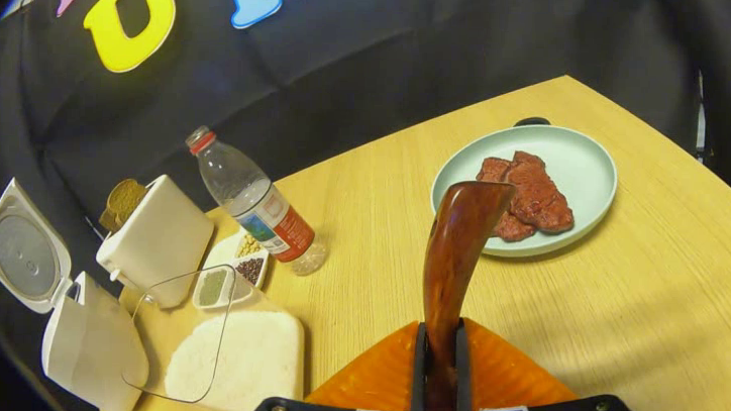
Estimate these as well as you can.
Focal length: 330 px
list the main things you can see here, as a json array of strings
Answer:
["plastic bottle", "round dish with meat", "white toaster with bread", "white appliance with open lid", "divided tray of seasonings", "white board", "brown wooden handle", "orange gripper fingers", "table", "dark cloth backdrop"]
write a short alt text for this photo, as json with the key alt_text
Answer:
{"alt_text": "a gripper with orange fingers holds a brown wooden utensil over a table set with food and kitchen items"}
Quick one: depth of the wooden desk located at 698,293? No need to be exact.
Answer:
13 centimetres
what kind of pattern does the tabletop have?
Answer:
light wood grain
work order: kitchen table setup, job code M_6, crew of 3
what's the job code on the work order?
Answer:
the job code is M_6.
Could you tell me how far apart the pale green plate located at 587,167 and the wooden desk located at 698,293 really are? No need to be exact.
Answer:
18 centimetres
